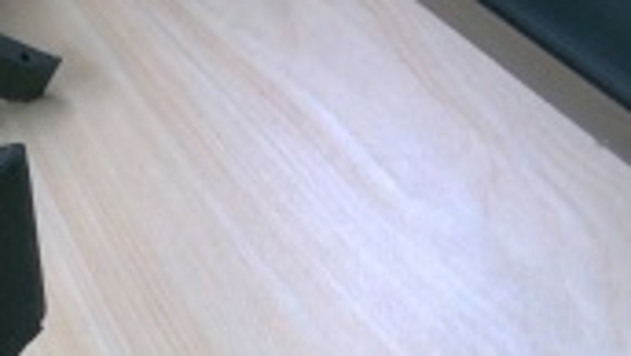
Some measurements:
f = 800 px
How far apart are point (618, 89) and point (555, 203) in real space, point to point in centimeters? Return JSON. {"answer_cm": 3.6}
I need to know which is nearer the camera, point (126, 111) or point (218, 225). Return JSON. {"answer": "point (218, 225)"}
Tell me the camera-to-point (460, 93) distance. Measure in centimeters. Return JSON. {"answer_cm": 22.4}
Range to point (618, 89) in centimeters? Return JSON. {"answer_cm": 20.5}
